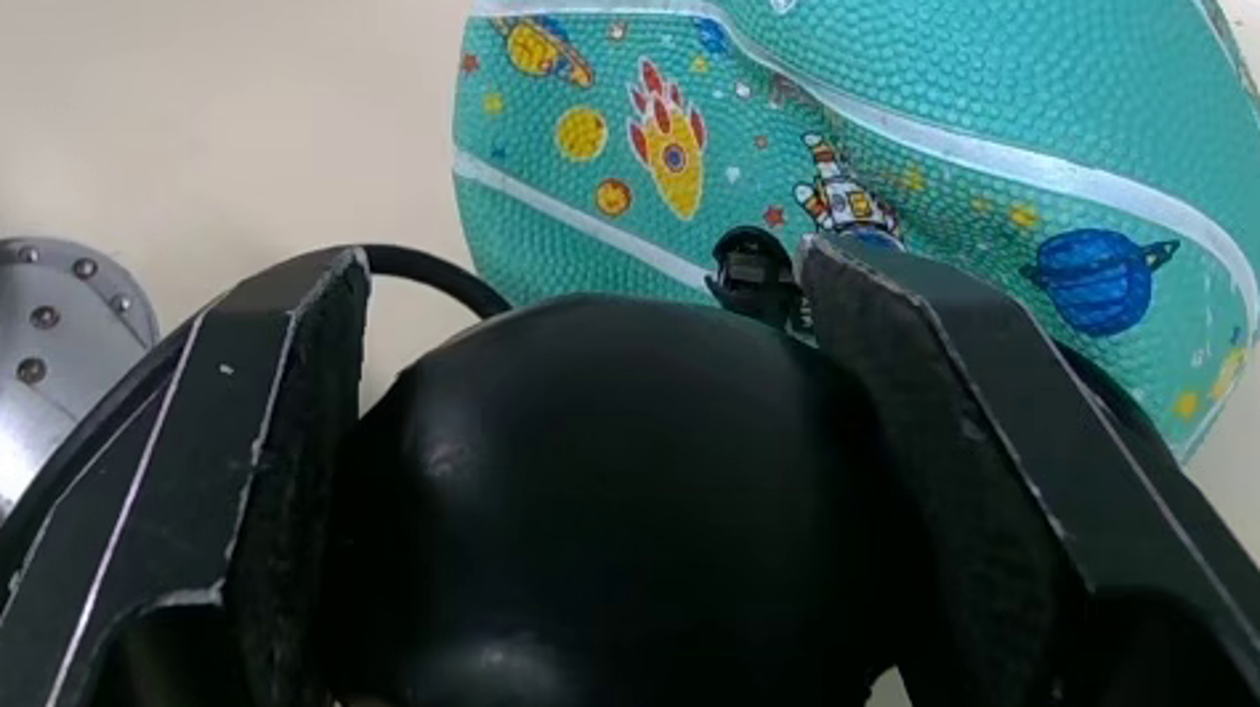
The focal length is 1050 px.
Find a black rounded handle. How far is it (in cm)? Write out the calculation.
Location: (618, 551)
Edge pixels: (328, 578), (923, 578)
Size in the image = 923 − 328 = 595 px
Real size ≈ 4.2 cm
Distance from the camera = focal length × real size ÷ size in the image = 1050 × 4.2 ÷ 595 = 7.4 cm
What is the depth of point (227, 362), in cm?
7.0
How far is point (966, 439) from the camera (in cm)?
6.5
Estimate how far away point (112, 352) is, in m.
0.227
